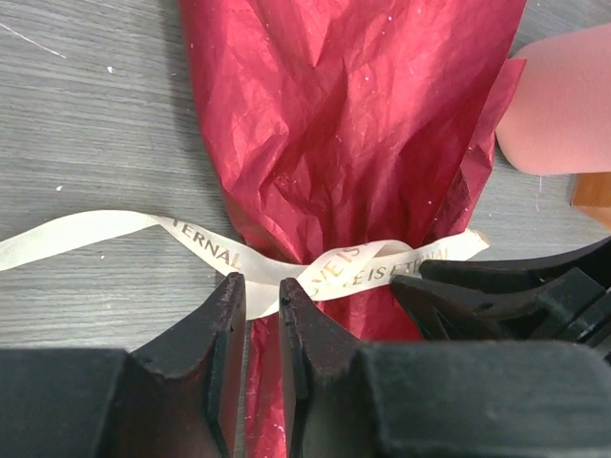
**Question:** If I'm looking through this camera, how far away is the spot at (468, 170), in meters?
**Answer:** 0.304 m.

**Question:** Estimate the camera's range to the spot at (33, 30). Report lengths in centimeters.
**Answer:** 20.2 cm.

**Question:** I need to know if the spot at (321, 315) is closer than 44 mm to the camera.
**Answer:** No.

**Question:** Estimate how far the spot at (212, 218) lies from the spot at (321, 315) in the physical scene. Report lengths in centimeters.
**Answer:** 17.9 cm.

